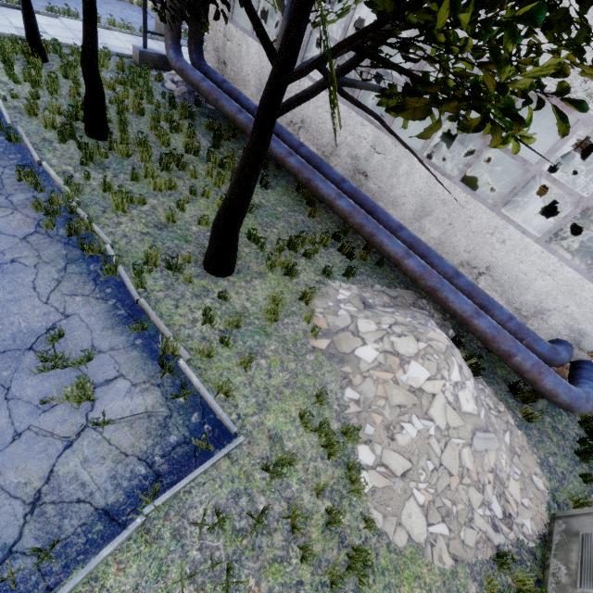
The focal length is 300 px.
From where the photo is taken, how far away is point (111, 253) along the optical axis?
5828 mm

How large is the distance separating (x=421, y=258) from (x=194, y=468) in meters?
7.42

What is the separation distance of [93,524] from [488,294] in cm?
997

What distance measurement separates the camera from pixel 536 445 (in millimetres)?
6844

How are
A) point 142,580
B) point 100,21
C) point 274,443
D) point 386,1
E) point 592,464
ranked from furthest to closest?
point 100,21 → point 592,464 → point 274,443 → point 142,580 → point 386,1

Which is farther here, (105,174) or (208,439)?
(105,174)

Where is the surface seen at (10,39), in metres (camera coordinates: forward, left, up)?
(9.73, 9.38, 8.43)

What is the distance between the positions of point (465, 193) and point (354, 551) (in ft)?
28.0

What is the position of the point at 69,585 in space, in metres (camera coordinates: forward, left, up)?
(3.05, 2.33, -2.97)

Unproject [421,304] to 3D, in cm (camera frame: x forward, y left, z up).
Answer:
(875, -368, -23)

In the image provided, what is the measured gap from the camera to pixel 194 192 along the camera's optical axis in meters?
8.06

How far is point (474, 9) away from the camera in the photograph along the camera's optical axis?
8.03 feet

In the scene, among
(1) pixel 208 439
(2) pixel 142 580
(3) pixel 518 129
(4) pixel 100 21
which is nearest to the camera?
(3) pixel 518 129

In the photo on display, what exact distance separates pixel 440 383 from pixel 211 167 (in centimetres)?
834

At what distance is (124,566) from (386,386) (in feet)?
15.1

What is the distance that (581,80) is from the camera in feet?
20.1

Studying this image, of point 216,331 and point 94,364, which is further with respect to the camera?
point 216,331

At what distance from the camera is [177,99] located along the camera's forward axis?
1170 centimetres

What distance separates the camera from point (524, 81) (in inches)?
100

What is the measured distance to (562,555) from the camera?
16.4 feet

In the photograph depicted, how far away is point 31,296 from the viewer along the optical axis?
4902 millimetres

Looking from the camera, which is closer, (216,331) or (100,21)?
(216,331)

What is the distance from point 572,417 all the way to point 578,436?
0.56 metres
